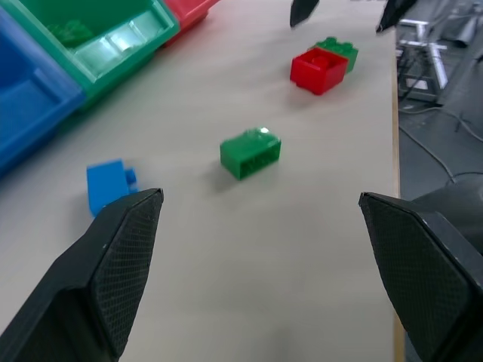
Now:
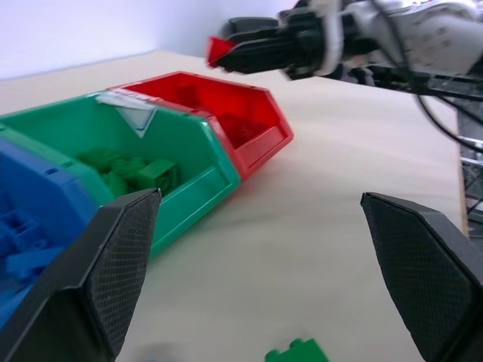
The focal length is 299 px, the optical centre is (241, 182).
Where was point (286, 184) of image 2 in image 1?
[228, 35]
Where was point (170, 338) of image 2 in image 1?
[134, 151]
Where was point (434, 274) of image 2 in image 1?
on the gripper
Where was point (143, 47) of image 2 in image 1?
out of view
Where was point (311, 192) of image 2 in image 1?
[253, 39]
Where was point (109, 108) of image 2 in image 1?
out of view
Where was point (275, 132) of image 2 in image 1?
out of view
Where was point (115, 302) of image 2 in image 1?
on the gripper
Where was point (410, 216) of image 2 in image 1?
on the gripper
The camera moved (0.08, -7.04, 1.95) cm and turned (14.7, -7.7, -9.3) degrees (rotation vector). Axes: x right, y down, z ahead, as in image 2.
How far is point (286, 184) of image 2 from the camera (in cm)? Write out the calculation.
In image 1: (228, 35)
Lens distortion: small
Without the rotation = (228, 35) rotated by (-14.7, 7.7, 9.3) degrees = (284, 123)
Disparity in y = 123 − 184 = -61 px
Pixels from centre = 123 − 182 = -59 px
Depth = (focal length × move down − pixels from centre × move ahead) / disparity = (299 × (-7.04) − (-59) × 1.95) / (-61) = (-2104.96 − (-115.05)) / (-61) = -1989.91 / (-61) = 32.6 cm
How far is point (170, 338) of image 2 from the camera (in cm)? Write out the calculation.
In image 1: (134, 151)
Lens distortion: small
Without the rotation = (134, 151) rotated by (-14.7, 7.7, 9.3) degrees = (178, 214)
Disparity in y = 214 − 338 = -124 px
Pixels from centre = 214 − 182 = 32 px
Depth = (focal length × move down − pixels from centre × move ahead) / disparity = (299 × (-7.04) − 32 × 1.95) / (-124) = (-2104.96 − 62.4) / (-124) = -2167.36 / (-124) = 17.5 cm
